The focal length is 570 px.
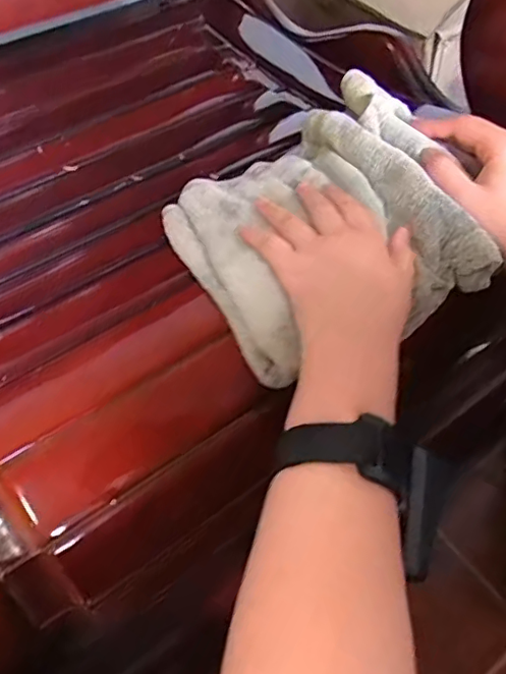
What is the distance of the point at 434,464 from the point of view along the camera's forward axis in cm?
63.7

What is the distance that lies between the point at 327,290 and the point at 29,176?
0.332m

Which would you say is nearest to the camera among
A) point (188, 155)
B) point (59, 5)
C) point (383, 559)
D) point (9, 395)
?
point (383, 559)

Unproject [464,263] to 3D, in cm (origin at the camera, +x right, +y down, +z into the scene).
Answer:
(14.3, -5.0, 38.0)

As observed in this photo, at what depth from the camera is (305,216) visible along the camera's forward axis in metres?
0.400

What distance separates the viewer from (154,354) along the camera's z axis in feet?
1.197

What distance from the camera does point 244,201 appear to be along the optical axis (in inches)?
17.04

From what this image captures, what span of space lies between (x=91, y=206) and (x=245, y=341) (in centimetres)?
23.2

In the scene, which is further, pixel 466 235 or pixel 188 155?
pixel 188 155

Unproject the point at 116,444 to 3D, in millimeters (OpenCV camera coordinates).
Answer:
(-82, 64, 344)

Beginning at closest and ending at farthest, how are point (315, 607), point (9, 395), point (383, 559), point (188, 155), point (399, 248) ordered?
point (315, 607)
point (383, 559)
point (9, 395)
point (399, 248)
point (188, 155)

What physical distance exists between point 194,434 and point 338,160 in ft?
0.804

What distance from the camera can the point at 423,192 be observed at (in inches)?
15.28

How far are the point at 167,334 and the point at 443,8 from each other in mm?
654

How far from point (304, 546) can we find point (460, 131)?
314 millimetres

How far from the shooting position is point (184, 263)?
15.75 inches

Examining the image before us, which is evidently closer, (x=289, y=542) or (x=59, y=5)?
(x=289, y=542)

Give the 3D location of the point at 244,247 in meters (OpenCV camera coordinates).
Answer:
(-0.006, -0.061, 0.388)

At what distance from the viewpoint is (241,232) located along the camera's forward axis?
40.6 cm

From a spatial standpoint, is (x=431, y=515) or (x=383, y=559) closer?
(x=383, y=559)

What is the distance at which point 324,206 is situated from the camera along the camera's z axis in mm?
400

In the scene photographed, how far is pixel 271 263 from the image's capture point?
372mm

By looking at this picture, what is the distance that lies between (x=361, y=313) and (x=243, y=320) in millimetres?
73
